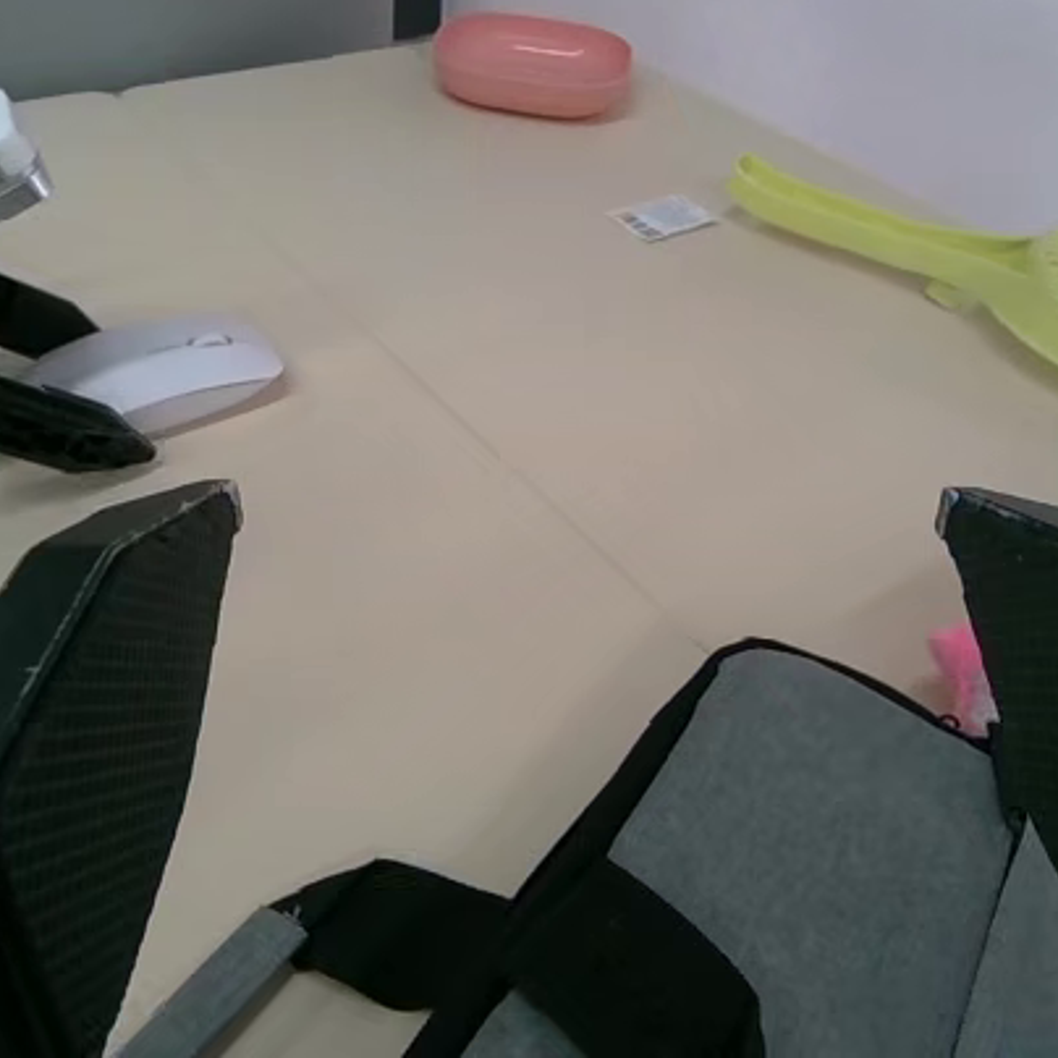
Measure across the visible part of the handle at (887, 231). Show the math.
Real size ≈ 15.8 cm
Endpoints: (732, 184), (1023, 273)
Size in the image = √((1023 - 732)² + (273 - 184)²) = 304 px
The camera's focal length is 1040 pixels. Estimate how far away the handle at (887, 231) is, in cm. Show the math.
Depth = focal length · real size / size in the image = 1040 · 15.8 / 304 = 54.1 cm
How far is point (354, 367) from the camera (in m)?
0.438
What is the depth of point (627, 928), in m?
0.219
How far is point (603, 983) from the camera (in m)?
0.209
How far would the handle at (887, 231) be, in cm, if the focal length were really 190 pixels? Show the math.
Depth = focal length · real size / size in the image = 190 · 15.8 / 304 = 9.9 cm
